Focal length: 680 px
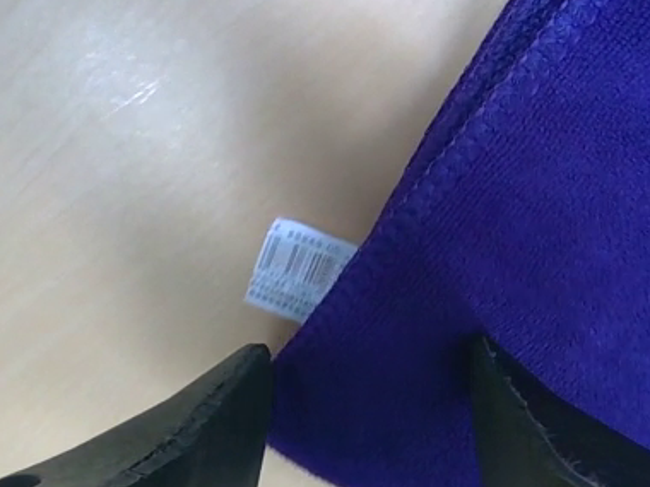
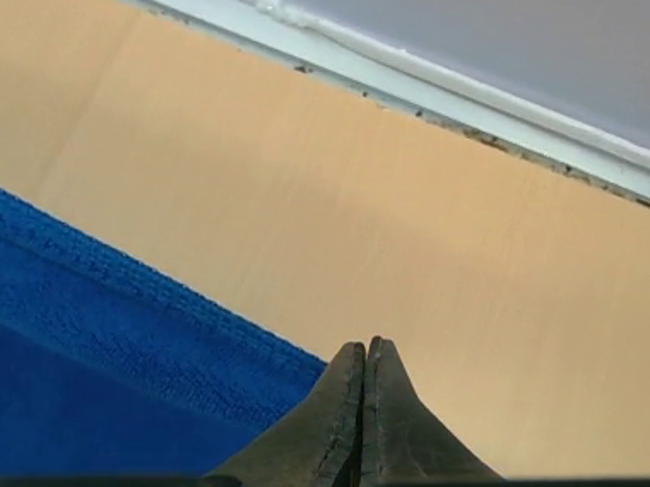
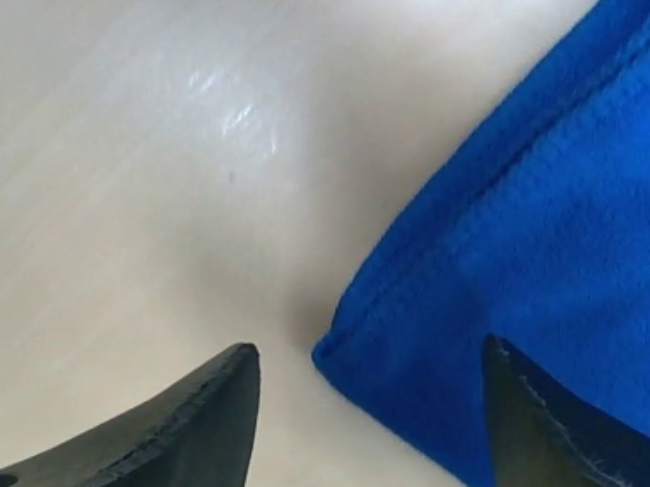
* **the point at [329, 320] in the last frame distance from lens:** 17.1cm
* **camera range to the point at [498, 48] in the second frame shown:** 36.7cm
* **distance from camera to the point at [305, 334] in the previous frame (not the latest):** 34.7cm
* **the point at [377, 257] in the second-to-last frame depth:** 36.3cm
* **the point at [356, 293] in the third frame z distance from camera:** 16.6cm
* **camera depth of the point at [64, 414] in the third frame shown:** 18.8cm
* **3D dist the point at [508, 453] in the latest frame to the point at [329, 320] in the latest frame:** 6.7cm
